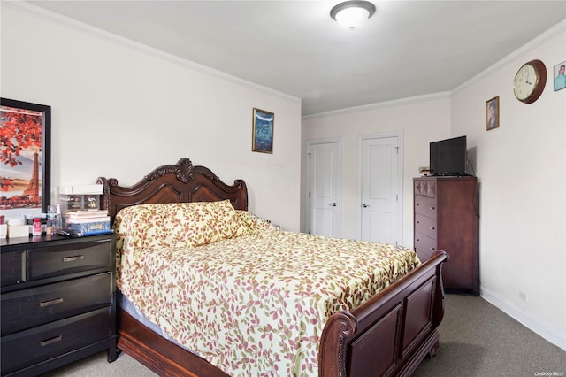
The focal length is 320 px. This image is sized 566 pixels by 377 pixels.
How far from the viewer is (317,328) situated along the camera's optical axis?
1.42 metres

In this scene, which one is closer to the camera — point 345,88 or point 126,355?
point 126,355

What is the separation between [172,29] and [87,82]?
2.73 ft

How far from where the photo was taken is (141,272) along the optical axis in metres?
2.34

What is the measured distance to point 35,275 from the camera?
197 centimetres

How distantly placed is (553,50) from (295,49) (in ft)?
7.12

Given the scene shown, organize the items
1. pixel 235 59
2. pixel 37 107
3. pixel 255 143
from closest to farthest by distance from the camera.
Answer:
pixel 37 107
pixel 235 59
pixel 255 143

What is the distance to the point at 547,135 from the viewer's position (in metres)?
2.72

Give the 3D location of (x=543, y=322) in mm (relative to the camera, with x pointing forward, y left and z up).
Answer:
(2719, -2206, -1135)

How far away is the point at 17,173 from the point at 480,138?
4513 millimetres

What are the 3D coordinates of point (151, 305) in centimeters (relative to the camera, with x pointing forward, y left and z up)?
(222, 91, -81)

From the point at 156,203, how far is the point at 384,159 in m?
3.63

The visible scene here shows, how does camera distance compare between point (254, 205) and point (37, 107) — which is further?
point (254, 205)

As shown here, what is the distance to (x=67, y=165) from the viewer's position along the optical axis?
254cm

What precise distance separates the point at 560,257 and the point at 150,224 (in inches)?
129

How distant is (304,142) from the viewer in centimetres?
622

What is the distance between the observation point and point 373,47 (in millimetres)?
3010

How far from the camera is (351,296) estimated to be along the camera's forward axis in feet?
5.45

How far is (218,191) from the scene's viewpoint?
3.62m

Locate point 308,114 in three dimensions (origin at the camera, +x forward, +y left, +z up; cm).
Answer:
(602, -47, 139)

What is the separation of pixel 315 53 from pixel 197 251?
7.15 feet

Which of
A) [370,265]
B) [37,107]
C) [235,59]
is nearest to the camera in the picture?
[370,265]
